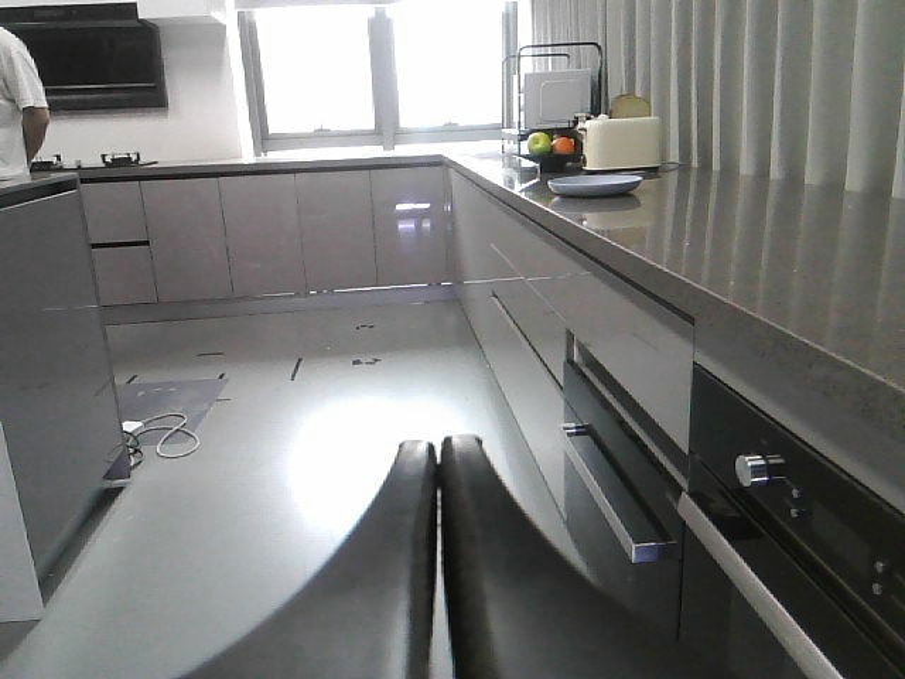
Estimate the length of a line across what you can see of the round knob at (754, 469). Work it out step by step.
True span ≈ 4.3 cm
Opposite edges: (737, 472), (781, 467)
Span in the image = √((781 − 737)² + (472 − 467)²) = 44 px
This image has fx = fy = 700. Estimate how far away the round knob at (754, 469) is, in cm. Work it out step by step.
Depth = focal length × true span ÷ span in the image = 700 × 4.3 ÷ 44 = 68.4 cm
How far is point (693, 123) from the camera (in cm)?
216.9
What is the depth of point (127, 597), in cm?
157.7
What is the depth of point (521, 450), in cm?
215.9
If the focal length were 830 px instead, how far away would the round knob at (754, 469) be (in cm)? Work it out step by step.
Depth = focal length × true span ÷ span in the image = 830 × 4.3 ÷ 44 = 81.1 cm
